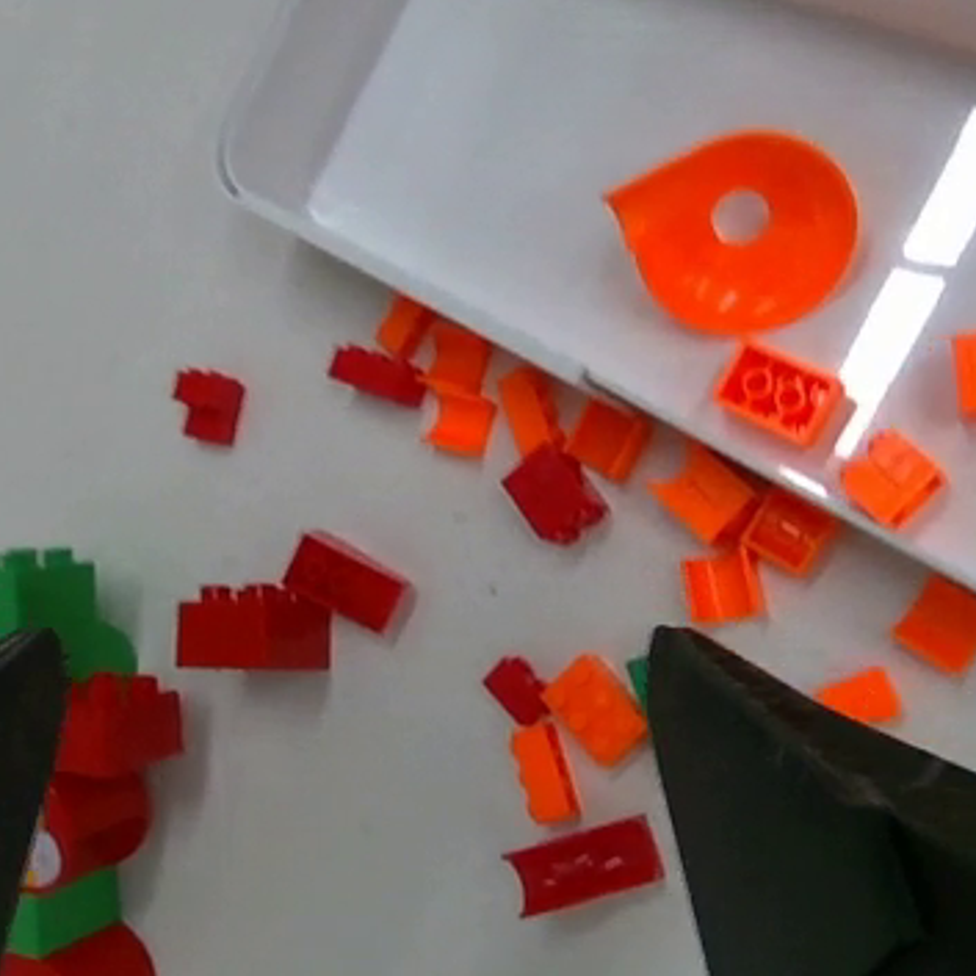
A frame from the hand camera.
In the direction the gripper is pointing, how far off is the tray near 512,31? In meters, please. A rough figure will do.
0.21 m ahead.
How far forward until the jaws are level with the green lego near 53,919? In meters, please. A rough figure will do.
Looks like 0.03 m.
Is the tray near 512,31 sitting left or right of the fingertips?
Right.
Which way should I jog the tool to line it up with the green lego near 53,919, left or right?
My answer: left.
